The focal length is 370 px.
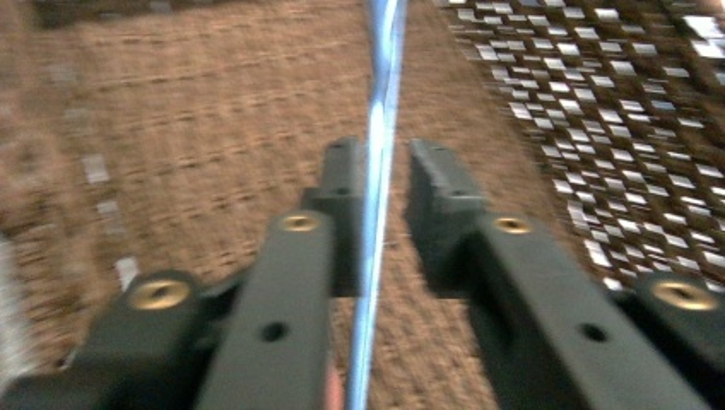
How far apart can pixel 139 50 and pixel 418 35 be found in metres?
0.17

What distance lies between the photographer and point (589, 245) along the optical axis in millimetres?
231

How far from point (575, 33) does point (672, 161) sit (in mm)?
83

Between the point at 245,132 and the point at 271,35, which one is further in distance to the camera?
the point at 271,35

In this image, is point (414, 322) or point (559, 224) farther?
point (559, 224)

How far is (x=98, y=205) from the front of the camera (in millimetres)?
164

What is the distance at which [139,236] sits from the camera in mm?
165

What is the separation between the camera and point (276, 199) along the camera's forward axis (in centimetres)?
19.0

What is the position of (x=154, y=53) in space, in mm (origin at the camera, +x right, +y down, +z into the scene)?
(-111, -81, 197)

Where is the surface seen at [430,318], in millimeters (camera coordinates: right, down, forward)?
(35, 58, 190)

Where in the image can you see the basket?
(173, 128)

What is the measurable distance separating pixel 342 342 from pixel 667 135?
0.18 m

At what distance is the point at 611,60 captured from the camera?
0.19 meters

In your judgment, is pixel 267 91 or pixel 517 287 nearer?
pixel 517 287

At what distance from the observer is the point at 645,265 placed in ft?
0.67

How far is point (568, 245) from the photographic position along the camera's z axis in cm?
23.1

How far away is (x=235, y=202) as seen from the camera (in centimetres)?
18.3

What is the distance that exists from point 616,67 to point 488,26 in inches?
3.60
